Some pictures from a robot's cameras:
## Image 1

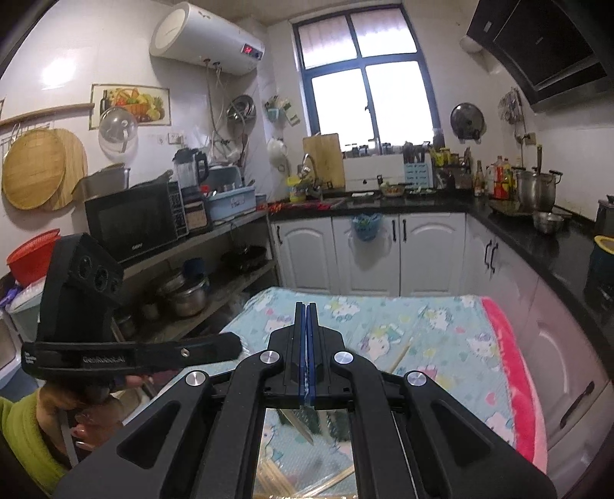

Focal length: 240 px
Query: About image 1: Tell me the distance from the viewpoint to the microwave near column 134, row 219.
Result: approx. 0.71 metres
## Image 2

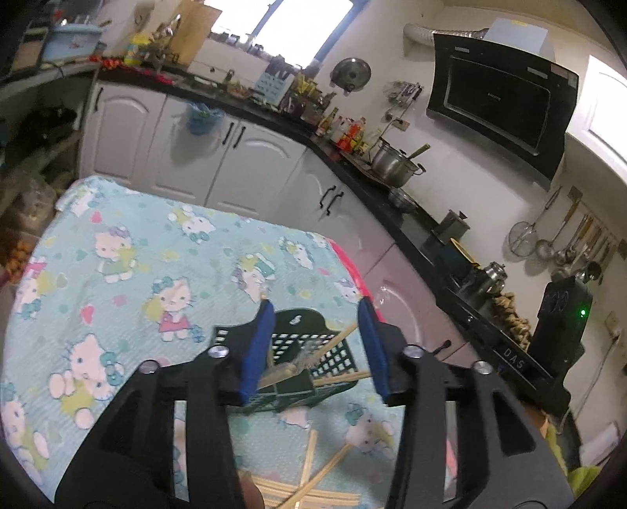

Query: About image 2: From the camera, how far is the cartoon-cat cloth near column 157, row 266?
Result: approx. 0.35 metres
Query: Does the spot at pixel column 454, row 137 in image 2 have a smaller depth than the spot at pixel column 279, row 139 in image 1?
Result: yes
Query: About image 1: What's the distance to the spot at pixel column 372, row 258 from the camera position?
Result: approx. 1.39 metres
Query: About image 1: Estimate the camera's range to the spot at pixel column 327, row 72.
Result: approx. 1.66 metres
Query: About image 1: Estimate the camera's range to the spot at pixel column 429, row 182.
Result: approx. 1.54 metres
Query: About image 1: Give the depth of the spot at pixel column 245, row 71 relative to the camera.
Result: approx. 1.43 metres
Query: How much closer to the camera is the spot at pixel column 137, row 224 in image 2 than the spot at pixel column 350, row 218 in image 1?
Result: 0.98 metres
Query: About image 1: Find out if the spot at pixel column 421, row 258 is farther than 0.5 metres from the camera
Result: yes
